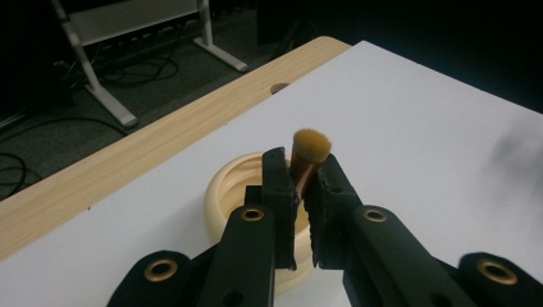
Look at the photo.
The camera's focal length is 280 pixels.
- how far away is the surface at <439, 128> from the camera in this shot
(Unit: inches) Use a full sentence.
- The estimated depth of the surface at <439, 128> from the camera is 17.0 in.
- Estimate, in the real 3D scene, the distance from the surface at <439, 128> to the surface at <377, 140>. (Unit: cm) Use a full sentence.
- From the surface at <439, 128> to the surface at <377, 140> it is 11.3 cm.
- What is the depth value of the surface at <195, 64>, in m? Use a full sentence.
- The distance from the camera to the surface at <195, 64> is 1.767 m.
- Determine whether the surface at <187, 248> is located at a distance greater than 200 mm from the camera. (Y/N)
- Y
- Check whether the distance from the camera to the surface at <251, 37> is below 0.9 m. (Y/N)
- N
